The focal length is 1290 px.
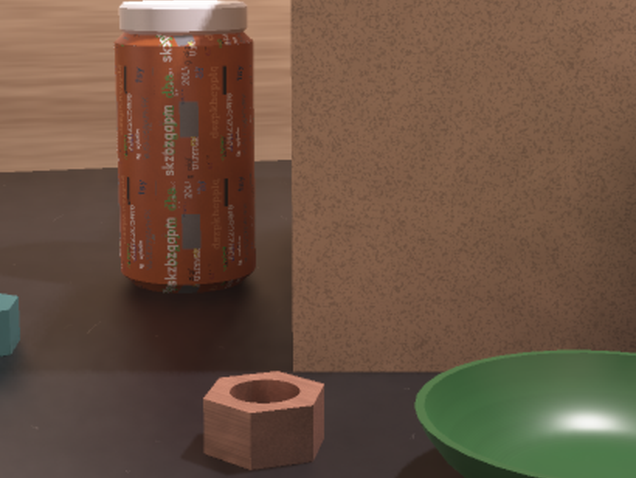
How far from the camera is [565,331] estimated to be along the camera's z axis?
53.6 centimetres

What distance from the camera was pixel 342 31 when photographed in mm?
508

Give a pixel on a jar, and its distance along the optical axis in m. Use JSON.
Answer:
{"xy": [185, 145], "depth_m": 0.639}

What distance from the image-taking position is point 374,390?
1.693ft

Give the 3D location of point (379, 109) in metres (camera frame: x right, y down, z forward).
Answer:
(0.025, -0.052, 0.515)

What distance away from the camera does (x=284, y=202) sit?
0.899 metres

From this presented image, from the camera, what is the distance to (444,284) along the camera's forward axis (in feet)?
1.741

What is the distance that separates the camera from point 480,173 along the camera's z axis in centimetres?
52.1

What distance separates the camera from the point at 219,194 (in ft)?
2.133

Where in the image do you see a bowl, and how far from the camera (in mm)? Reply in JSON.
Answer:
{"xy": [619, 438], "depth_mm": 451}

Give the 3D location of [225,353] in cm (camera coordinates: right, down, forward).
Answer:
(-4.0, 5.0, 56.3)

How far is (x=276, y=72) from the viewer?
106.5 cm

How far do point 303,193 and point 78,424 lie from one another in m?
0.128

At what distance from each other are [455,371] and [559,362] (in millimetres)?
45
